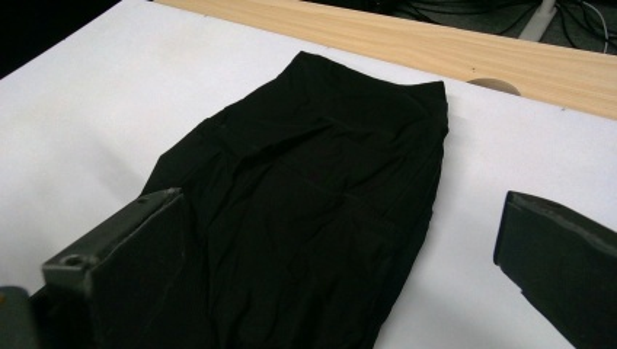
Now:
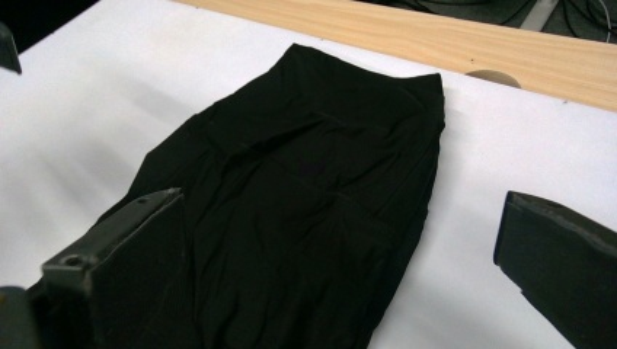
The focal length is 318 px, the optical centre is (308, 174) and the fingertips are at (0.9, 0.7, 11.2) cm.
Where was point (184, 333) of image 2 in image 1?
[198, 327]
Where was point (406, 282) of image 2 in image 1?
[411, 282]
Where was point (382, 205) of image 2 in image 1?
[389, 205]
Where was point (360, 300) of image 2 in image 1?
[367, 297]
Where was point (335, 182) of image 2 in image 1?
[343, 184]
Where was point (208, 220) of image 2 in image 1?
[221, 220]
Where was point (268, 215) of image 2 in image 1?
[279, 215]
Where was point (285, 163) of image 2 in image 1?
[295, 166]
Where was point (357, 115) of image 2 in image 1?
[363, 120]
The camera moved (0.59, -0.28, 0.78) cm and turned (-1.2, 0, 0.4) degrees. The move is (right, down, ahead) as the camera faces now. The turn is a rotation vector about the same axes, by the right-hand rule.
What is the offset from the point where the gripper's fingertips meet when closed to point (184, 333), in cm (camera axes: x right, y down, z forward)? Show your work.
Match in image 1: (198, 327)
Lens distortion: small, but the parallax is too slight for a reliable depth
Estimated depth ≈ 16.5 cm
Right of the camera ≈ -6.5 cm
Down from the camera ≈ 8.4 cm
Offset = (right, down, depth) - fingertips = (-6.5, 8.4, 16.5) - (0.9, 0.7, 11.2) = (-7.4, 7.7, 5.3) cm
Would closing now pinch that exact spot? no
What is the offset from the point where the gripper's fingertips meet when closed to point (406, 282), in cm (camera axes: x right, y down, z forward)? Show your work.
Match in image 1: (411, 282)
Lens distortion: small
Without the rotation = (411, 282) rotated by (1.2, 0, -0.4) degrees = (411, 274)
Parallax in y = 274 - 282 = -8 px, too small to triangulate
Estimated depth ≈ 16.3 cm
Right of the camera = (x - centre x) × depth / focal length = (406 - 308) × 16.3 / 318 = 5.0 cm
Down from the camera = (y - centre y) × depth / focal length = (282 - 174) × 16.3 / 318 = 5.5 cm
Offset = (right, down, depth) - fingertips = (5.0, 5.5, 16.3) - (0.9, 0.7, 11.2) = (4.1, 4.8, 5.1) cm
Would closing now pinch that exact spot? no
